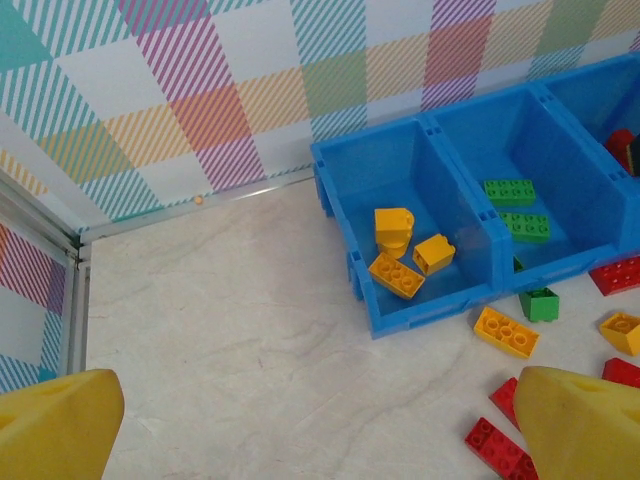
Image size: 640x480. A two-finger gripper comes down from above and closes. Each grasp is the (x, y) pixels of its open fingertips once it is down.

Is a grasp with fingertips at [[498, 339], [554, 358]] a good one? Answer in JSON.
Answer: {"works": false, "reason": "finger_hits_object"}

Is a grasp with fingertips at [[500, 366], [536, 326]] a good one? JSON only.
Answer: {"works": true}

